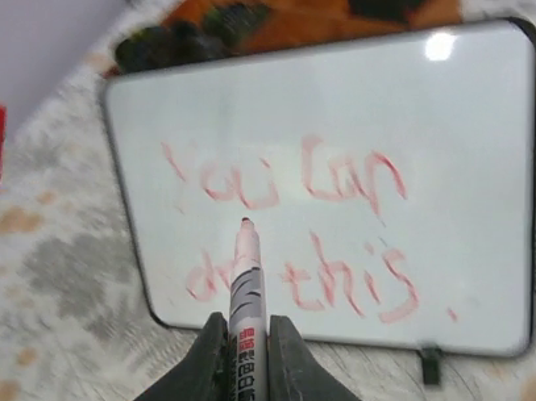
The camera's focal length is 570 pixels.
Considering the gripper fingers open to 0.1 meters, is the whiteboard @ (356, 141) narrow enough to fit between them? Reply YES or NO.
=> NO
answer left or right: which way must the whiteboard @ (356, 141) move to be horizontally centred in the image?
=> left
